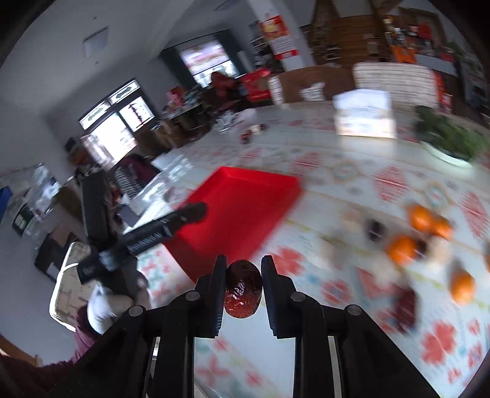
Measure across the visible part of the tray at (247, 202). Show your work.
Physical size ≈ 24.4 cm
Edges: (180, 266), (273, 173)
Size in the image = √((273 - 180)² + (266 - 173)²) = 132 px
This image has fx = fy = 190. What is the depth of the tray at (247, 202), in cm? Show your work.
Distance = focal length · physical size / size in the image = 190 · 24.4 / 132 = 35.1 cm
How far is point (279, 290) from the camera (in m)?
0.08
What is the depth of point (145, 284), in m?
0.20
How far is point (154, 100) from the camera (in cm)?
423.2
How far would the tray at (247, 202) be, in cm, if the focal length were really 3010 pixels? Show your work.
Distance = focal length · physical size / size in the image = 3010 · 24.4 / 132 = 556.4 cm
